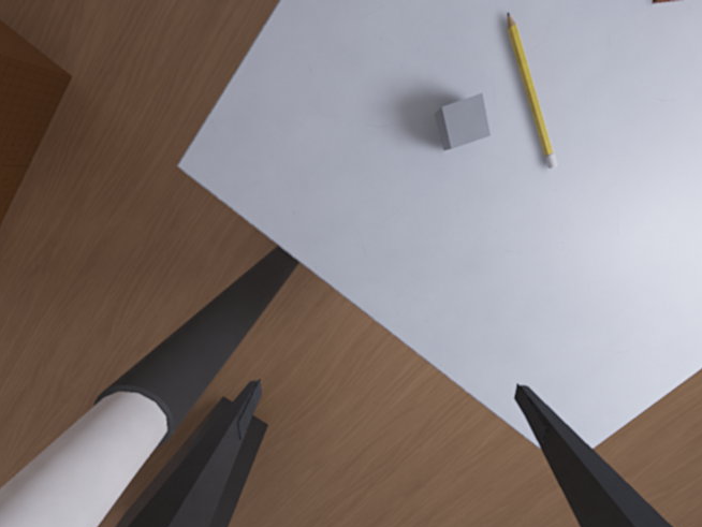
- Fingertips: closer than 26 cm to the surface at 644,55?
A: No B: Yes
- A
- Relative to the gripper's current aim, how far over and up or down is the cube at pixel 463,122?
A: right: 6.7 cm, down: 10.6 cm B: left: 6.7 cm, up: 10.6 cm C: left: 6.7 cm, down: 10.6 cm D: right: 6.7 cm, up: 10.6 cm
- D
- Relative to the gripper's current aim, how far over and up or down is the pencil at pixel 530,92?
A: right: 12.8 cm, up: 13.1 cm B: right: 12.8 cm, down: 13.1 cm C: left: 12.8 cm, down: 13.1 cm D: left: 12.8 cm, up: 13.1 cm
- A
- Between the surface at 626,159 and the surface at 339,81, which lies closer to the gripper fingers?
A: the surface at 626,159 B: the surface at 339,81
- B
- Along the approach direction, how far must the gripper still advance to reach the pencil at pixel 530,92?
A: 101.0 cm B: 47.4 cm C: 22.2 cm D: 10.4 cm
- C
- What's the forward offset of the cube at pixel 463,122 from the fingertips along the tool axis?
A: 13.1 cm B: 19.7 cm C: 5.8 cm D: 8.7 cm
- B
